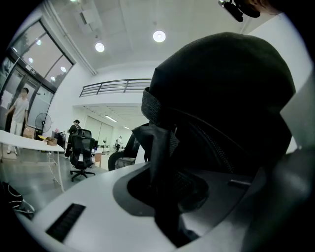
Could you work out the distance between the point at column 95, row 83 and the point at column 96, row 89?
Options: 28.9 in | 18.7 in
18.7 in
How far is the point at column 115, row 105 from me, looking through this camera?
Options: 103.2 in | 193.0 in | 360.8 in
103.2 in
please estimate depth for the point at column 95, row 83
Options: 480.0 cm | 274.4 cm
274.4 cm
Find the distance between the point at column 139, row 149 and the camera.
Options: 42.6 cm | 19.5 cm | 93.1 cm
42.6 cm
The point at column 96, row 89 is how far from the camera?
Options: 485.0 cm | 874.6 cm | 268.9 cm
268.9 cm
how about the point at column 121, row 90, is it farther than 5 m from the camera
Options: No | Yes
No
